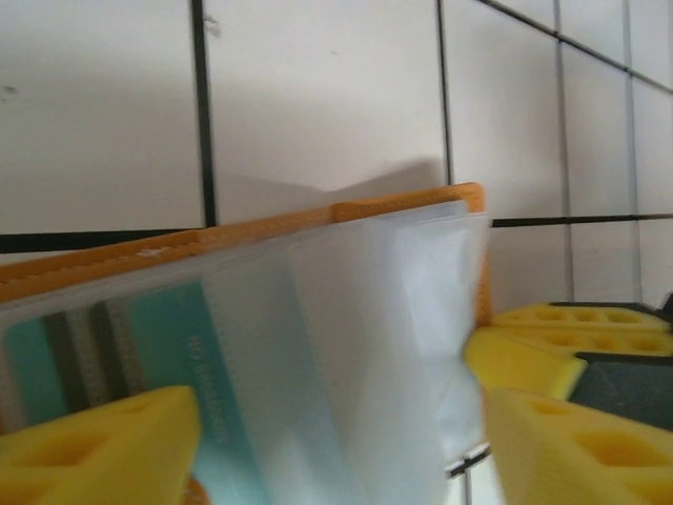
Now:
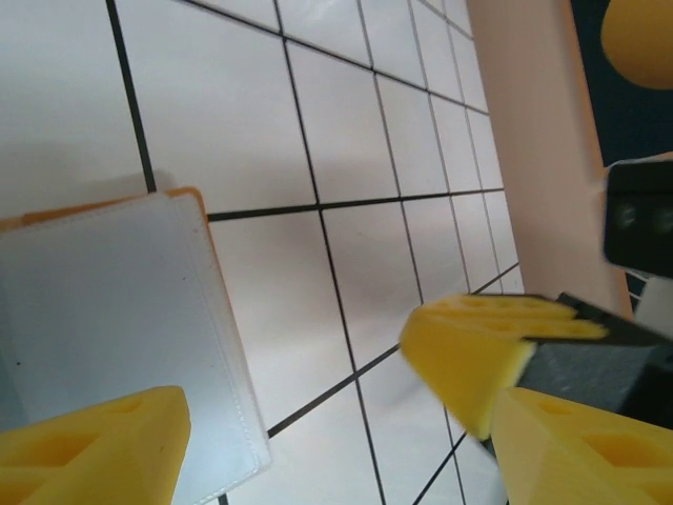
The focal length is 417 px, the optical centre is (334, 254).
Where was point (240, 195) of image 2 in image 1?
[510, 202]
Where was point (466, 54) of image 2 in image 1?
out of view
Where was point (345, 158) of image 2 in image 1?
[594, 169]
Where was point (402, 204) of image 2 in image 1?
[635, 223]
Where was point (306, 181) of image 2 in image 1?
[560, 192]
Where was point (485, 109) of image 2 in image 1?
out of view
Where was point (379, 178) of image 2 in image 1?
[619, 193]
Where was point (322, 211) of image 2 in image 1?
[569, 225]
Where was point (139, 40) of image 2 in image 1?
[455, 45]
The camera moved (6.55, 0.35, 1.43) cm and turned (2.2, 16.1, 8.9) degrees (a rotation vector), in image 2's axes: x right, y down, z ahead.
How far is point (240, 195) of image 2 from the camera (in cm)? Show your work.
Same point in image 1: (510, 202)
Lens distortion: small
Corrected for the turn = (510, 202) rotated by (-2.2, -16.1, -8.9) degrees = (376, 205)
Shift in x = 376 − 240 = 136 px
Pixels from centre = 376 − 334 = 42 px
Depth = (focal length × move right − pixels from centre × move ahead) / shift = (417 × 6.55 − 42 × 1.43) / 136 = (2731.35 − 60.06) / 136 = 2671.29 / 136 = 19.6 cm
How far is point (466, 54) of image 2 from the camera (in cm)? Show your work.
Same point in image 1: out of view, so can't triangulate
Estimated depth ≈ 50.7 cm
